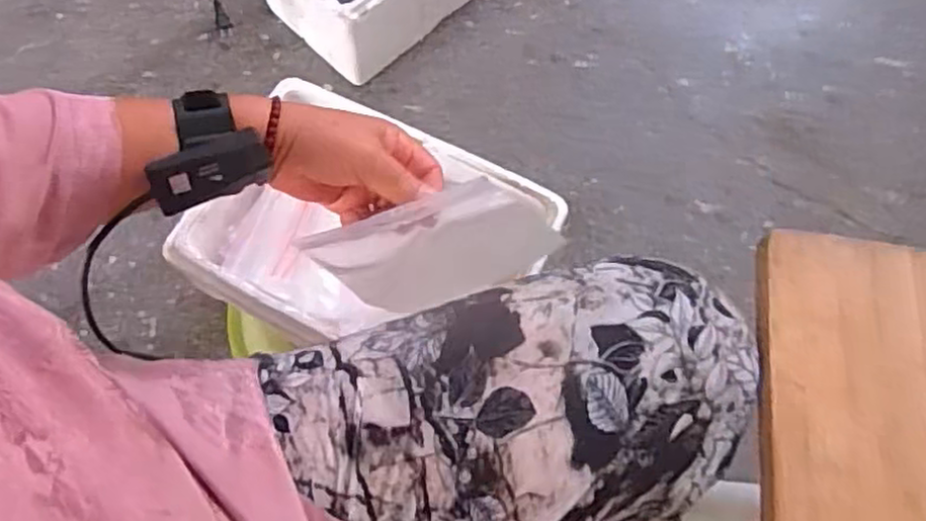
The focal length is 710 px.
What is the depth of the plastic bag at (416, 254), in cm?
50.8
